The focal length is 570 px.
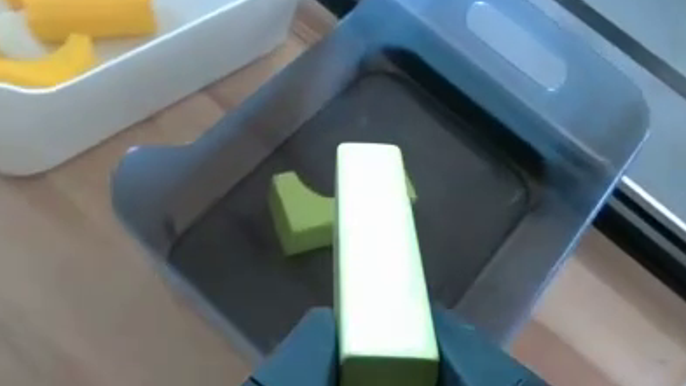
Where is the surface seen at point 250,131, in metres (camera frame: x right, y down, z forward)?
(-0.044, -0.029, 0.271)

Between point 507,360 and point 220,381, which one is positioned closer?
point 507,360

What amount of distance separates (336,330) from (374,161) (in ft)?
0.169

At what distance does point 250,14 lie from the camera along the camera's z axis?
0.901 ft

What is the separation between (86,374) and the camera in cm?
22.7

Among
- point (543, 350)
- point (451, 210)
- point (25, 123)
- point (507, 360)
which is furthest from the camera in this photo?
point (451, 210)

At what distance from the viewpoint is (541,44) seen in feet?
0.883

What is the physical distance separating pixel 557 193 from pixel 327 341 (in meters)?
0.251

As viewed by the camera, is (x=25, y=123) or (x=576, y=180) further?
(x=576, y=180)

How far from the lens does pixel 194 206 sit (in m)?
0.268

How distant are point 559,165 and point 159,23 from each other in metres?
0.224

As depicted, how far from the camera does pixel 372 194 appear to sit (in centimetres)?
12.2

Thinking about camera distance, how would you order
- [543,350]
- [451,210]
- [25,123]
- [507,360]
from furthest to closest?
[451,210]
[543,350]
[25,123]
[507,360]

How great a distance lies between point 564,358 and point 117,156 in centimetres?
24.0

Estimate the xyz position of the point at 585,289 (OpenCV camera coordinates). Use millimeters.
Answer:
(127, 51, 299)

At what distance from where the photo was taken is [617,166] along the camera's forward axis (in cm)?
24.9

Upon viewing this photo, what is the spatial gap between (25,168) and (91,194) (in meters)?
0.031

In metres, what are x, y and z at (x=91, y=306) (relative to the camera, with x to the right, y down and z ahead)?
(-0.109, 0.049, 0.239)

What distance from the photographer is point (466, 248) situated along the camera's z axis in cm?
29.3

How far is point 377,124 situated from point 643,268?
164mm

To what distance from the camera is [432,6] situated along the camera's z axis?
294 millimetres

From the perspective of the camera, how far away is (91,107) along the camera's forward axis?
0.806 feet
